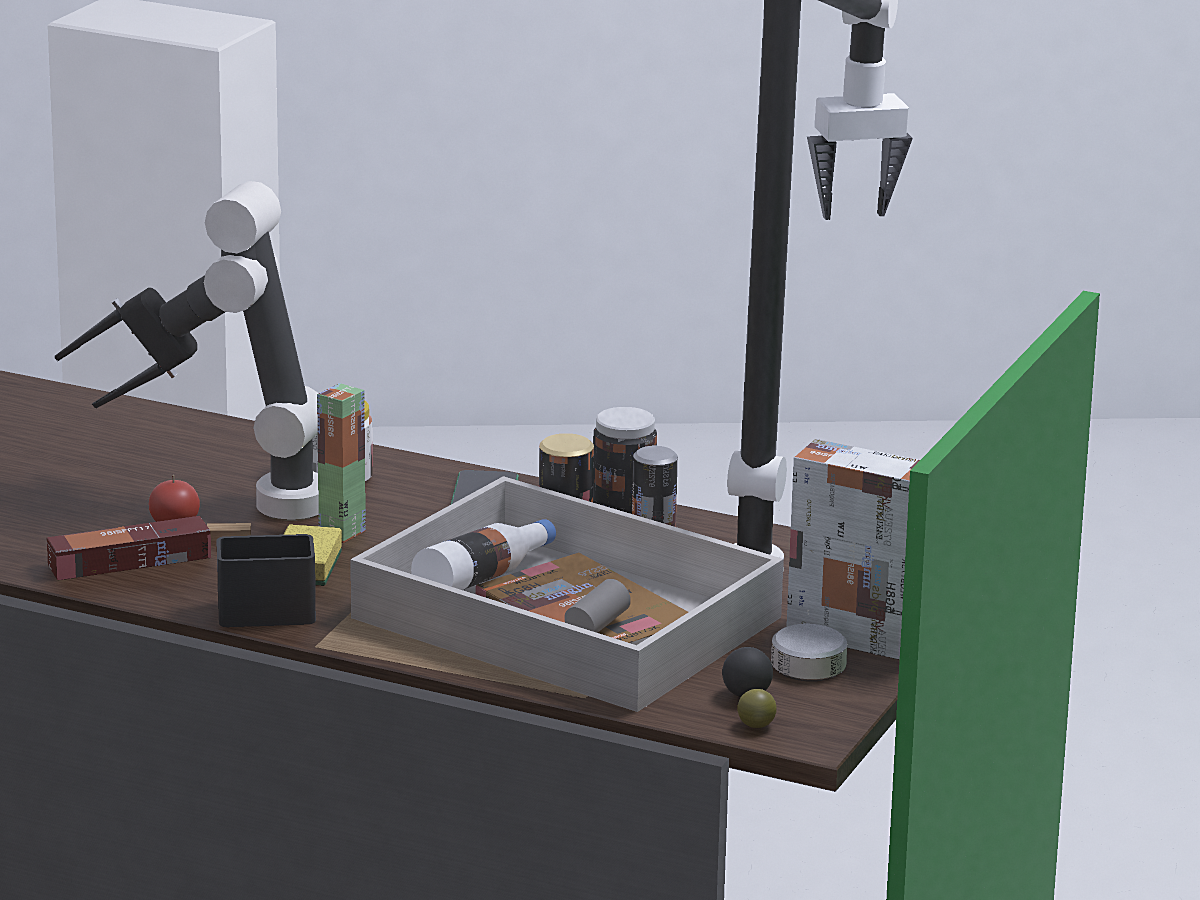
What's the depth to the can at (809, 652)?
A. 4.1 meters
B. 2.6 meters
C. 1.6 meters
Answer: A
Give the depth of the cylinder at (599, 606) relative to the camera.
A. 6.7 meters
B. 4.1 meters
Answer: B
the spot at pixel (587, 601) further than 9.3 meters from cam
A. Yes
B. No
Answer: B
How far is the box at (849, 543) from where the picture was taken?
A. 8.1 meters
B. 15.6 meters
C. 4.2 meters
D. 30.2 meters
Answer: C
